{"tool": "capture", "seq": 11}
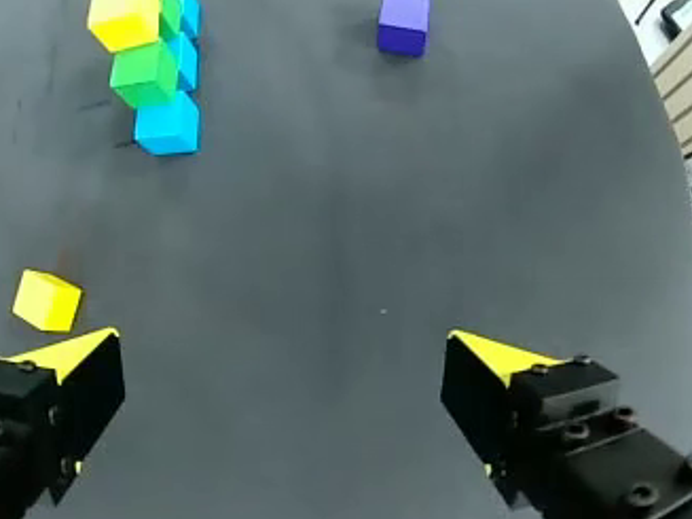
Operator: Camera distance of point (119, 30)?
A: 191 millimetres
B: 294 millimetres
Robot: A
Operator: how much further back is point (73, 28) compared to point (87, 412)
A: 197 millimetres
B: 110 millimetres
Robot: A
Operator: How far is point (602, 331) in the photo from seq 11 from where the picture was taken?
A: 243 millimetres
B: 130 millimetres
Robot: A
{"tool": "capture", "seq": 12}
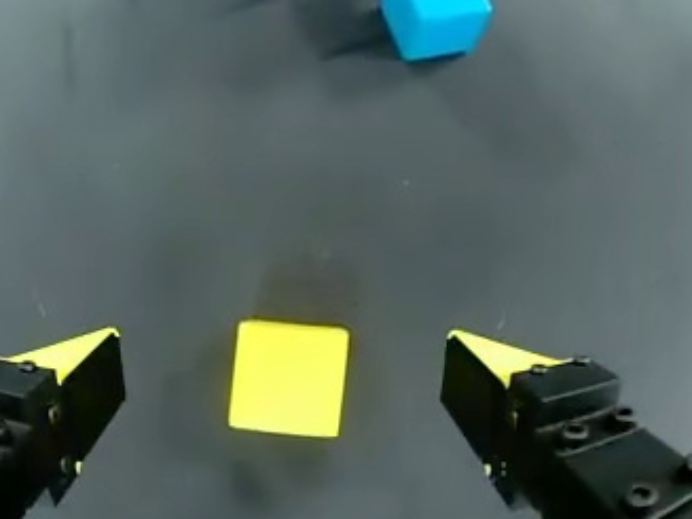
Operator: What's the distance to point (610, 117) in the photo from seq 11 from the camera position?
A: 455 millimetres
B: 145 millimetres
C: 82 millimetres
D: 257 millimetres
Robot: D
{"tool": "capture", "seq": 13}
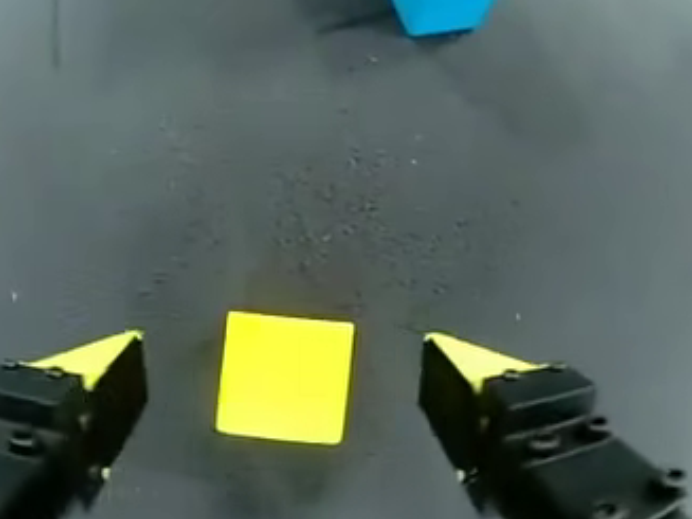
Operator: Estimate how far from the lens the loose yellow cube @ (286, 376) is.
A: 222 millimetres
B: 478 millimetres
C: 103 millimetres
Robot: C
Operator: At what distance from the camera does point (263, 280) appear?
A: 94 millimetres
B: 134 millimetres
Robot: B
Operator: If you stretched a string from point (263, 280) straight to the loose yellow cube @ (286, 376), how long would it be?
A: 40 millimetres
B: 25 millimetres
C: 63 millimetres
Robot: A
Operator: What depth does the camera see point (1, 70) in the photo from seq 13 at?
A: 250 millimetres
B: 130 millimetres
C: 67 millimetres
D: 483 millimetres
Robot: B
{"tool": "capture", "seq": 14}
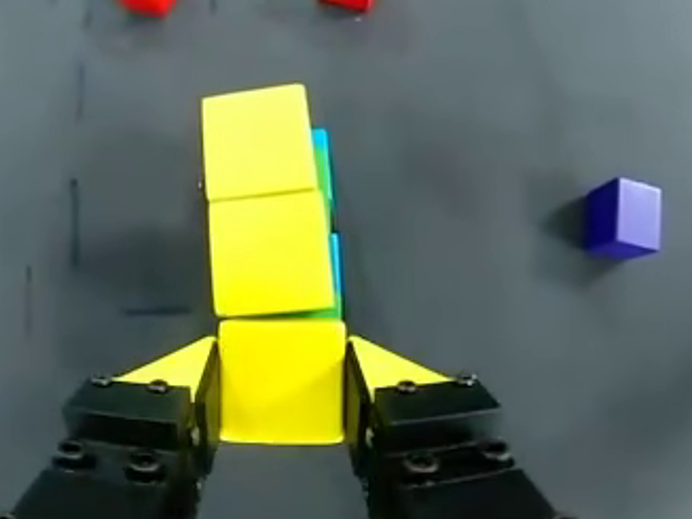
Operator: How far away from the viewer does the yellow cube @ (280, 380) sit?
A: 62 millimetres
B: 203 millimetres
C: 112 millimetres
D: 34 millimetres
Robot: C
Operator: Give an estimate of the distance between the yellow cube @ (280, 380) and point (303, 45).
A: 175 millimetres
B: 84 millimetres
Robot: A
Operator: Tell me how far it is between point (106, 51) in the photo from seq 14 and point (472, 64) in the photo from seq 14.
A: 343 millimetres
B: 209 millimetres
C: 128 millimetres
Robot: B
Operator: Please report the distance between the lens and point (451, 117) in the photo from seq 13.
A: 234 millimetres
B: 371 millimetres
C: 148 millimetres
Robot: C
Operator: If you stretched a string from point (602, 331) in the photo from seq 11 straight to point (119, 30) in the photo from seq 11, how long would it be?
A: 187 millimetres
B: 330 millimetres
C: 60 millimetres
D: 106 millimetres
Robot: B
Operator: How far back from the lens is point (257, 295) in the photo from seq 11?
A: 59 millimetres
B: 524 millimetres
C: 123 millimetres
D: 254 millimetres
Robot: D
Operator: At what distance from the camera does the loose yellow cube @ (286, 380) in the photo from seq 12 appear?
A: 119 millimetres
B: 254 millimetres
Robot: A
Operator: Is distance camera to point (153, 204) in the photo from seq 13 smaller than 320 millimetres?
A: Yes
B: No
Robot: A
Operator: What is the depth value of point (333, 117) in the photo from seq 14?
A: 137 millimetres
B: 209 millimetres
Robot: B
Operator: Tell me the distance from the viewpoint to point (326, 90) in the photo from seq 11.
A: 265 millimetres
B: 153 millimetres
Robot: A
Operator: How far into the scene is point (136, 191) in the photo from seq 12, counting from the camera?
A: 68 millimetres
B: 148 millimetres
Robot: B
